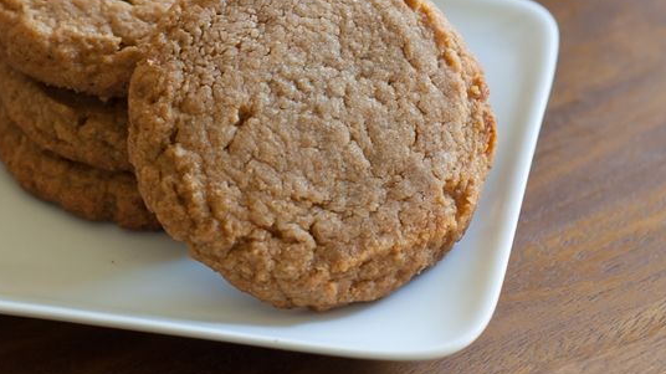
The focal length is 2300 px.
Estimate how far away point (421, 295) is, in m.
0.454
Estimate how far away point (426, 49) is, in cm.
47.1
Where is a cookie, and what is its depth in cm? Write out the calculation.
Position in the image: (311, 128)
Opposite edges: (153, 37), (467, 220)
Apparent span = √((467 - 153)² + (220 - 37)²) = 363 px
Real span ≈ 7.2 cm
Depth = focal length × real span / apparent span = 2300 × 7.2 / 363 = 45.6 cm
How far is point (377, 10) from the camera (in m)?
0.473
